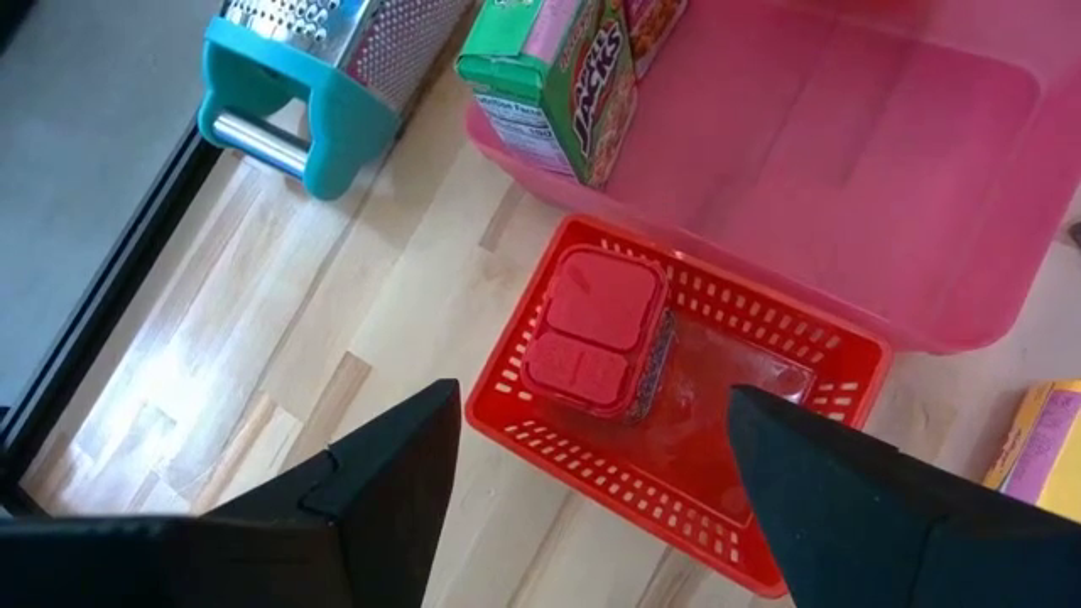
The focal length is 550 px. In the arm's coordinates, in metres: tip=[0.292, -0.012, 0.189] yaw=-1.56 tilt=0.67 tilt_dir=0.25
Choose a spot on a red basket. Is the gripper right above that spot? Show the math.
Red basket: at (651, 466)
Where the gripper would land: (633, 450)
Gap right in the picture ≈ 0.009 m
Gap up in the picture ≈ -0.008 m
Picture right, in the arm's axes = (cos(yaw), sin(yaw)) = (cos(-1.56), sin(-1.56)) = (0.011, -1.000)
Picture up, in the arm's axes = (-sin(yaw), cos(yaw)) = (1.000, 0.011)
Move = gap right · picture right + gap up · picture up = 0.009 · (0.011, -1.000) + (-0.008) · (1.000, 0.011) = (-0.008, -0.009) m
Target = tip + move = (0.292, -0.012) + (-0.008, -0.009) = (0.284, -0.021) m
Length of the move = √((-0.008)² + (-0.009)²) = 0.012 m
Lined up (within 0.02 m)? 0.012 < 0.02, so yes
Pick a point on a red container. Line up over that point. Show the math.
Red container: at (598, 320)
Where the gripper would land: (633, 450)
Gap right in the picture ≈ -0.009 m
Gap up in the picture ≈ 0.046 m
Picture right, in the arm's axes = (cos(yaw), sin(yaw)) = (cos(-1.56), sin(-1.56)) = (0.011, -1.000)
Picture up, in the arm's axes = (-sin(yaw), cos(yaw)) = (1.000, 0.011)
Move = gap right · picture right + gap up · picture up = -0.009 · (0.011, -1.000) + 0.046 · (1.000, 0.011) = (0.046, 0.010) m
Target = tip + move = (0.292, -0.012) + (0.046, 0.010) = (0.338, -0.002) m
Length of the move = √(0.046² + 0.010²) = 0.047 m
Lined up to begin with (within 0.02 m)? 0.047 ≥ 0.02, so no
